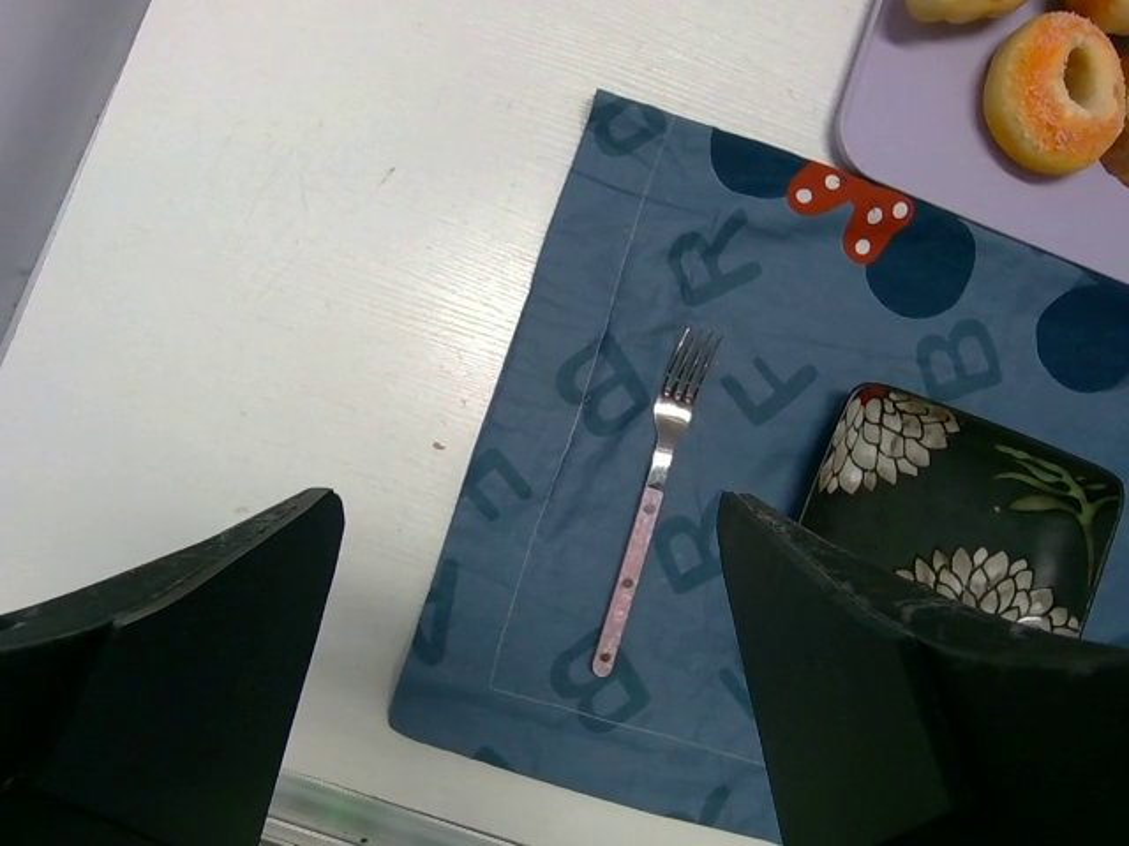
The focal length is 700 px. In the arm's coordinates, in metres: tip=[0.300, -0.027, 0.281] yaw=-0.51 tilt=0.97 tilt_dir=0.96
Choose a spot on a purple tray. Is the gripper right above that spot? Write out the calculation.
Purple tray: pixel (911, 131)
Going straight down, the gripper lands at: (484, 493)
Gap right in the image ~ 0.272 m
Gap up in the image ~ 0.233 m
Image right, in the arm's axes = (cos(yaw), sin(yaw)) = (cos(-0.51), sin(-0.51)) = (0.873, -0.488)
Image up, in the arm's axes = (-sin(yaw), cos(yaw)) = (0.488, 0.873)
Move = gap right * image right + gap up * image up = 0.272 * (0.873, -0.488) + 0.233 * (0.488, 0.873) = (0.351, 0.071) m
Goal = tip + move = (0.300, -0.027) + (0.351, 0.071) = (0.651, 0.044) m
Distance to move = sqrt(0.351**2 + 0.071**2) = 0.358 m
Lined up (within 0.02 m)? 0.358 >= 0.02, so no
